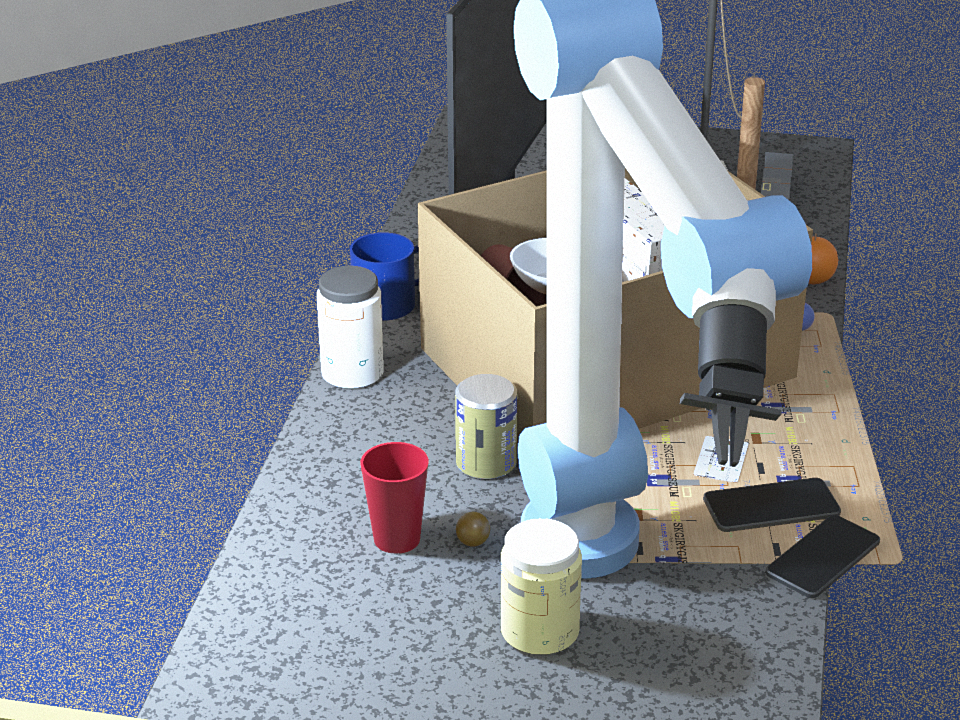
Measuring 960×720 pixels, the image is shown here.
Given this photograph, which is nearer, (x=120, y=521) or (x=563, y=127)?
(x=563, y=127)

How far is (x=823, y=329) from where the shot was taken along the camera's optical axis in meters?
2.490

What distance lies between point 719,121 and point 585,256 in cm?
271.7

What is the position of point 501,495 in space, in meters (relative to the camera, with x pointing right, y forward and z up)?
(0.026, 2.177, -0.162)

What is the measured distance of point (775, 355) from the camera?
7.709ft

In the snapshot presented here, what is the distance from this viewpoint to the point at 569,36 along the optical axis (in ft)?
5.649

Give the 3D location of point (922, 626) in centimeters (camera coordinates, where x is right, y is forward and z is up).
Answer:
(70.8, 291.8, -42.7)

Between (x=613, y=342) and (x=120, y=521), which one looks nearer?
(x=613, y=342)

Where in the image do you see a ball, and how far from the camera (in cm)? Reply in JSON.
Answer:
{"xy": [473, 529], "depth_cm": 207.1}

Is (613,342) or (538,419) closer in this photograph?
(613,342)

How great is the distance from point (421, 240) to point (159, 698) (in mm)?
734

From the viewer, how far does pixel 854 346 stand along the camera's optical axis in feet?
11.880

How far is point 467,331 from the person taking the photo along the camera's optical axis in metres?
2.299

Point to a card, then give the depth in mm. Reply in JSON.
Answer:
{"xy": [711, 466], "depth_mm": 2223}

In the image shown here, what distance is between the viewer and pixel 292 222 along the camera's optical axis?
4057 millimetres

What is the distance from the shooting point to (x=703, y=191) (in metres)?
1.756

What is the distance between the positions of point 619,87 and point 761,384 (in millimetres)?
315

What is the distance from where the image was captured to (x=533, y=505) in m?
2.051

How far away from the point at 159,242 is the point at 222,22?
3.881ft
